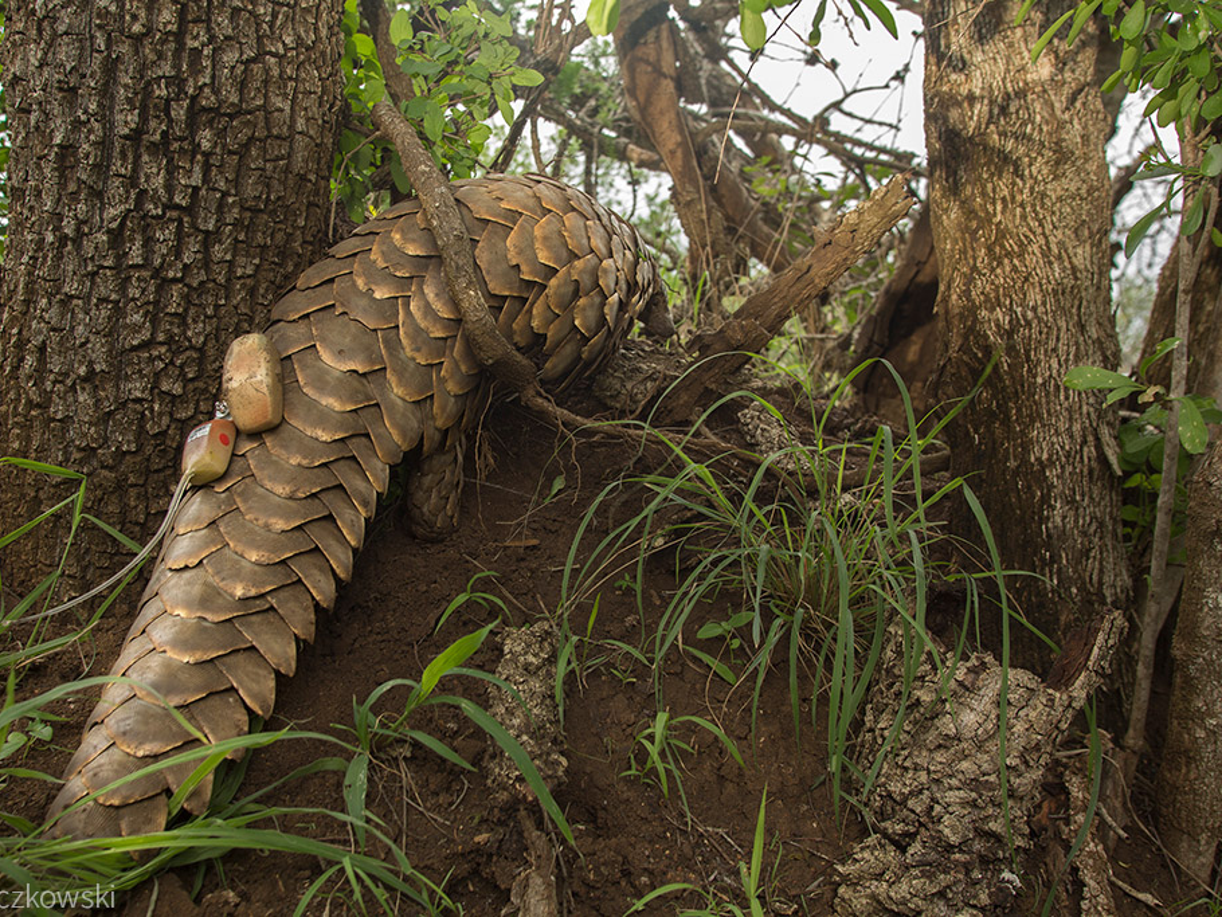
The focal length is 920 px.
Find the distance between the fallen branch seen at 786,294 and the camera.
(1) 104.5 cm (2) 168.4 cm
(1)
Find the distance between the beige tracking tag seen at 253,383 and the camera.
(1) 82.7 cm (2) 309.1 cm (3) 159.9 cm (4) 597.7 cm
(1)
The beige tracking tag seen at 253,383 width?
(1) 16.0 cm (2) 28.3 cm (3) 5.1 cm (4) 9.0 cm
(3)
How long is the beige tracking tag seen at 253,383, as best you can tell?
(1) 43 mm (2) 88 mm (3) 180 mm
(2)
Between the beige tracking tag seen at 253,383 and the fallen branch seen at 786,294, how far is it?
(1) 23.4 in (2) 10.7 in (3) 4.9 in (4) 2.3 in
(1)
